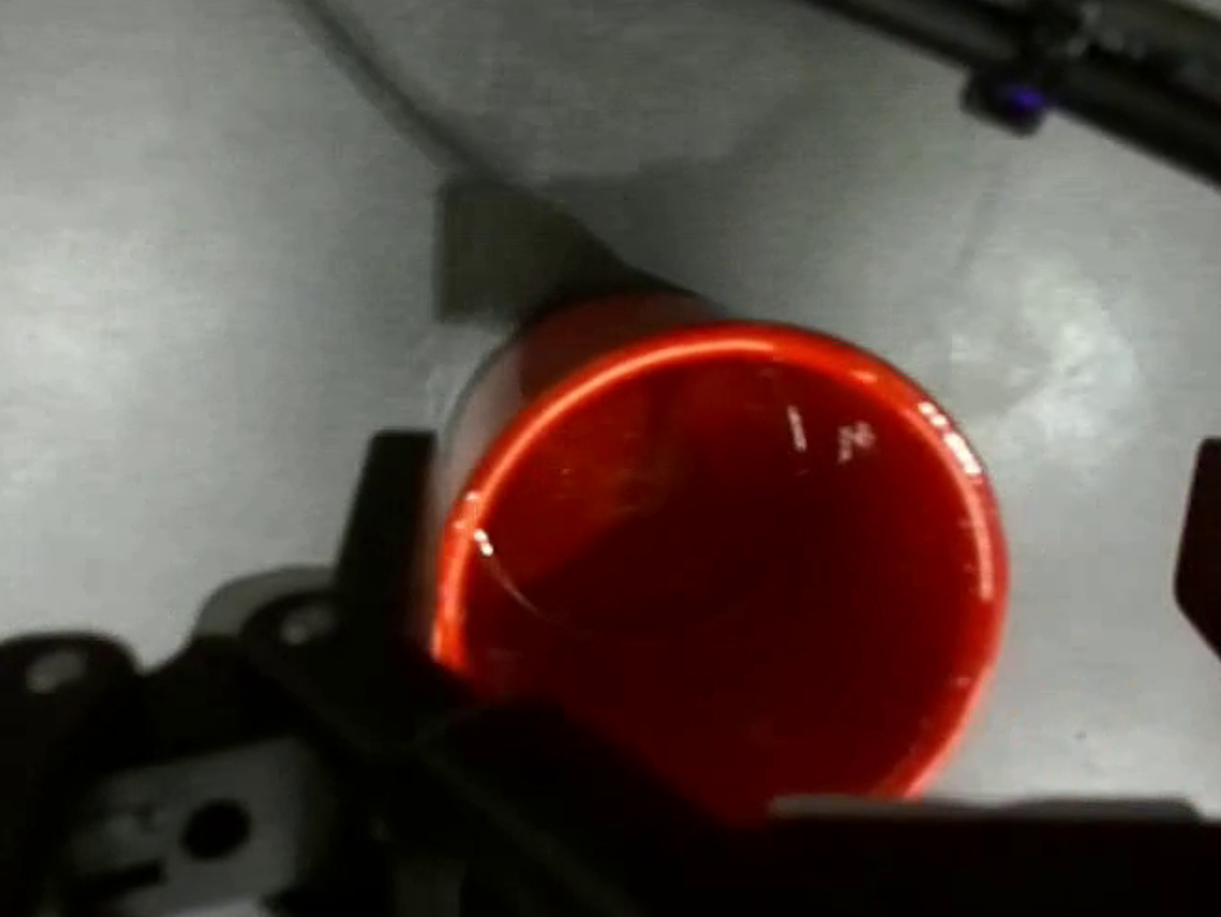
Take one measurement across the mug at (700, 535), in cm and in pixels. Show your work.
Physical size ≈ 8.7 cm
Edge pixels: (503, 434), (983, 680)
Size in the image = √((983 - 503)² + (680 - 434)²) = 539 px
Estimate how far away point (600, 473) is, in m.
0.286
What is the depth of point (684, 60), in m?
0.279
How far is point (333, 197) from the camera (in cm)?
27.6
